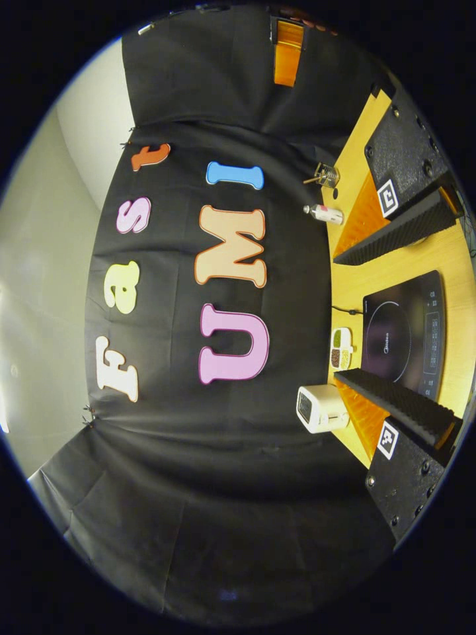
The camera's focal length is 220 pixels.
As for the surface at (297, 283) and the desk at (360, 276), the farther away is the surface at (297, 283).
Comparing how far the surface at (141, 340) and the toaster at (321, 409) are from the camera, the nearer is the toaster at (321, 409).
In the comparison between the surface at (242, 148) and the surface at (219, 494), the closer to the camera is the surface at (219, 494).
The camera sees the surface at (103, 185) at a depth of 867 mm.
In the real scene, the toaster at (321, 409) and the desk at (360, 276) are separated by 450 mm, point to point.
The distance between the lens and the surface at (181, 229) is 800 mm.
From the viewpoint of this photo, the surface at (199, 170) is 803 mm away.
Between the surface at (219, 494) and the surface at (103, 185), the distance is 1723 mm.
